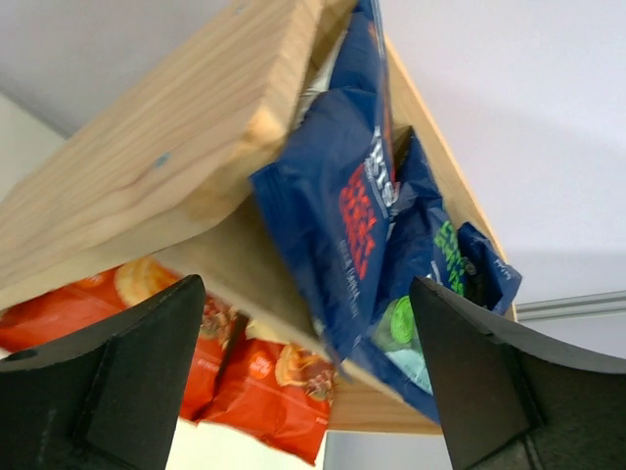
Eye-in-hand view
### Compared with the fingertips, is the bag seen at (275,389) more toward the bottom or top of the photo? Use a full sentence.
The bag seen at (275,389) is closer to the bottom edge than the fingertips.

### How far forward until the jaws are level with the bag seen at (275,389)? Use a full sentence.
Along the gripper's pointing direction, the bag seen at (275,389) lies ahead of the fingertips by 5.6 centimetres.

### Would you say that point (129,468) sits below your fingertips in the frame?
Yes.

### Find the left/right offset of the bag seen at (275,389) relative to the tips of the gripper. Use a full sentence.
For the fingers to line up with the bag seen at (275,389), the hand should shift 4.0 centimetres to the left.

